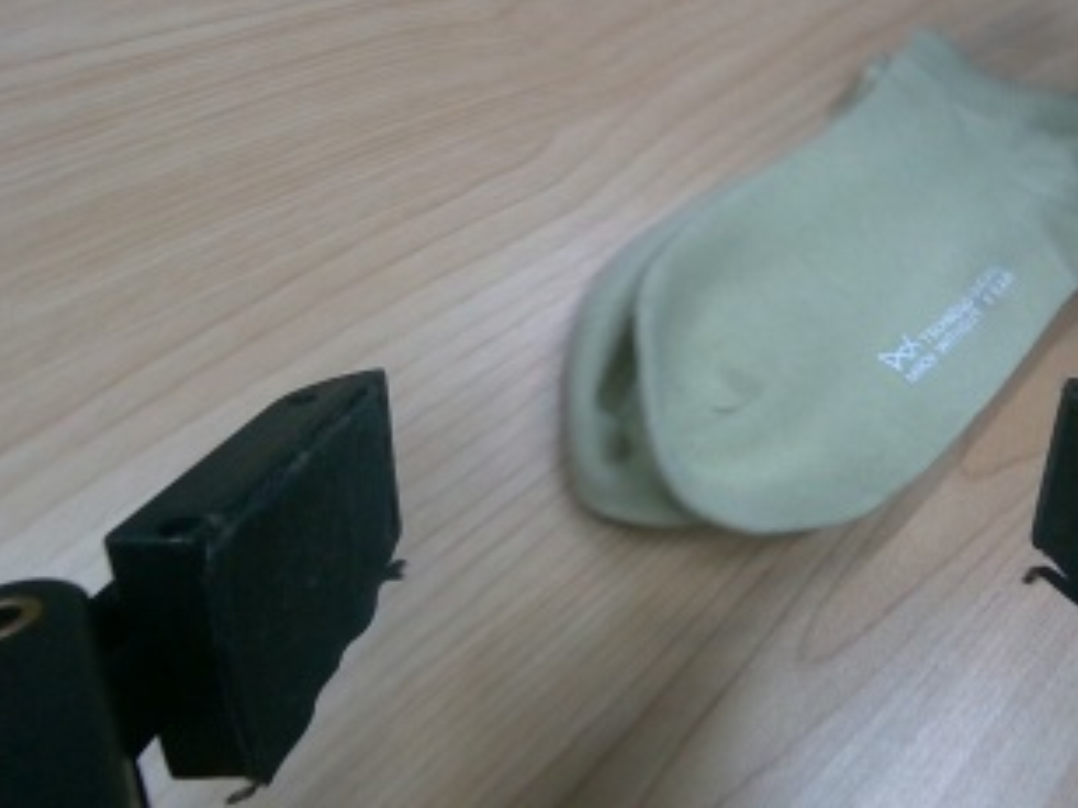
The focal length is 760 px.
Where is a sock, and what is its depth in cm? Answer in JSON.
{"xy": [810, 327], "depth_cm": 17.2}
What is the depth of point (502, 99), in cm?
20.1
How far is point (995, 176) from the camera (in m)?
0.205
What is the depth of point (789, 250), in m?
0.178
